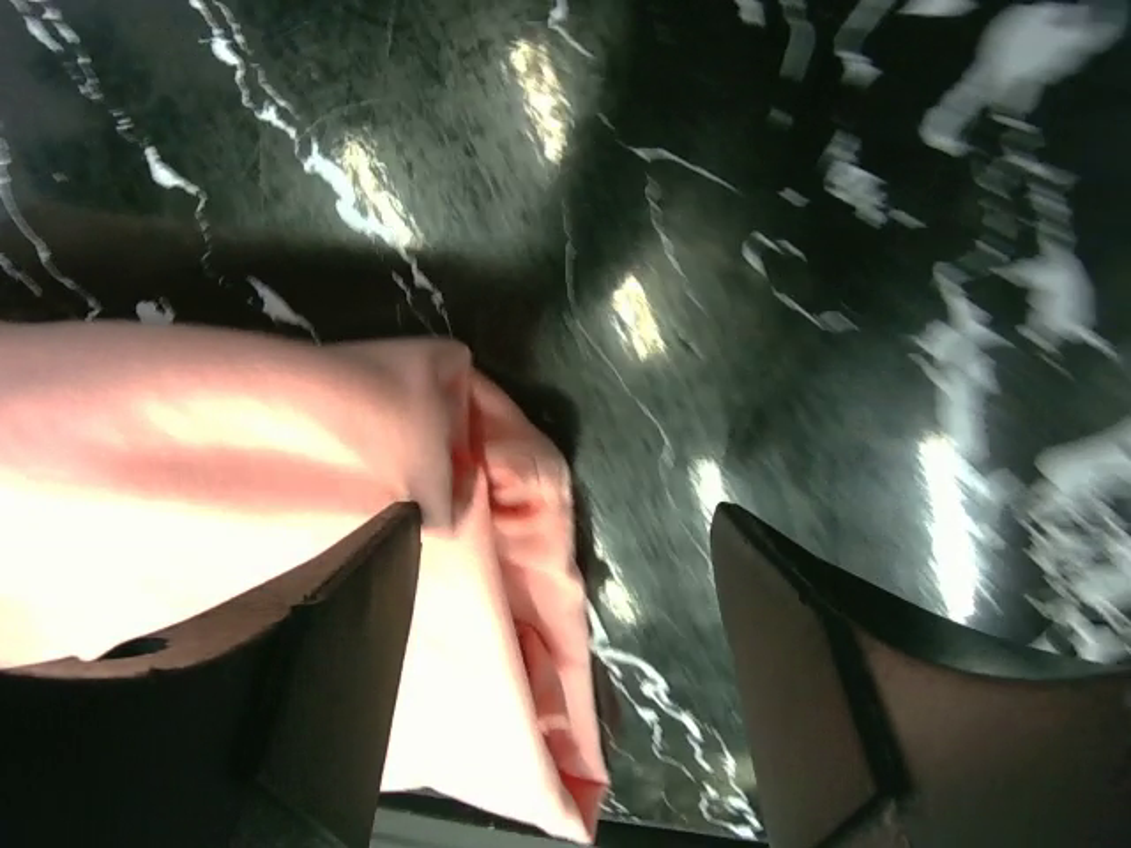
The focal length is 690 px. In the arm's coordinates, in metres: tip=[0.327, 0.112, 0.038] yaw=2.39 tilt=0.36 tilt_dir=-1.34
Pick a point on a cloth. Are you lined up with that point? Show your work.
Cloth: at (182, 463)
Spot straight below the gripper: (591, 458)
Offset right in the picture: about -0.079 m
Offset up in the picture: about 0.013 m
Picture right, in the arm's axes = (cos(yaw), sin(yaw)) = (cos(2.39), sin(2.39)) = (-0.731, 0.683)
Picture up, in the arm's axes = (-sin(yaw), cos(yaw)) = (-0.683, -0.731)
Move = offset right * picture right + offset up * picture up = -0.079 * (-0.731, 0.683) + 0.013 * (-0.683, -0.731) = (0.049, -0.063) m
Goal = tip + move = (0.327, 0.112) + (0.049, -0.063) = (0.376, 0.049) m
Length of the move = sqrt(0.049^2 + (-0.063)^2) = 0.080 m
Lined up (within 0.02 m)? 0.080 >= 0.02, so no
